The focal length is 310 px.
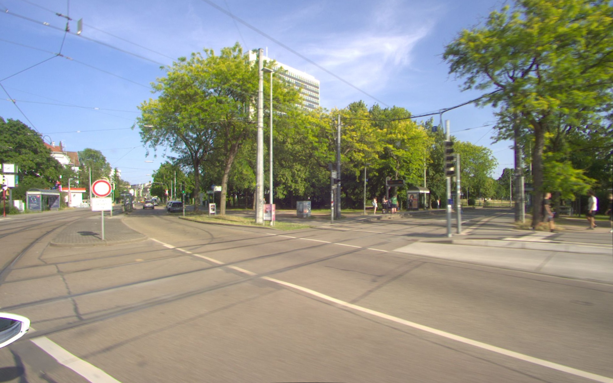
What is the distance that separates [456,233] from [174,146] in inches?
1399

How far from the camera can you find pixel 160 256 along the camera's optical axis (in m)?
8.58

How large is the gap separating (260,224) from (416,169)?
28.5 metres

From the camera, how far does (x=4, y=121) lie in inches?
1848

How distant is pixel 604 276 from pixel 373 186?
39535mm

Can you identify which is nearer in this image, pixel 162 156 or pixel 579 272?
pixel 579 272

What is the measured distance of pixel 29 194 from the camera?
153ft

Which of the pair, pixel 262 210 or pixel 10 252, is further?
pixel 262 210

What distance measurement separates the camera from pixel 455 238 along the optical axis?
1210 cm

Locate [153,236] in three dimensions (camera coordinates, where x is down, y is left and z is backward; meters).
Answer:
(1.65, 6.80, -13.87)

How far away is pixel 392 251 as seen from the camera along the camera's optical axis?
955cm

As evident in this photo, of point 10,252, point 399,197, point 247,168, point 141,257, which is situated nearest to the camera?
point 141,257

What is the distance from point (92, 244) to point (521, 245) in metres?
13.6

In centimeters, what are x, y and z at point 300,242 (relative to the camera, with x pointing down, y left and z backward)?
(161, 25, -1155)

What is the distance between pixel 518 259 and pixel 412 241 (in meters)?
4.11

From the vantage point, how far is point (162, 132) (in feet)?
113

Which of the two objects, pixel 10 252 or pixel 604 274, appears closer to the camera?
pixel 604 274

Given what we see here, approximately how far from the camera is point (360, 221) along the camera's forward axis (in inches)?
887

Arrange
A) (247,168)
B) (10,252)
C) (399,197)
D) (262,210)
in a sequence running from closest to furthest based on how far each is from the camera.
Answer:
(10,252), (262,210), (247,168), (399,197)

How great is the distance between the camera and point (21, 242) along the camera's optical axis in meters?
12.0

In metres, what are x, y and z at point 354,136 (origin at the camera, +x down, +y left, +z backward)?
(-4.88, -3.95, -26.13)

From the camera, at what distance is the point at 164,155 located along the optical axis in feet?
125

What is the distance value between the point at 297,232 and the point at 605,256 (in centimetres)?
1116
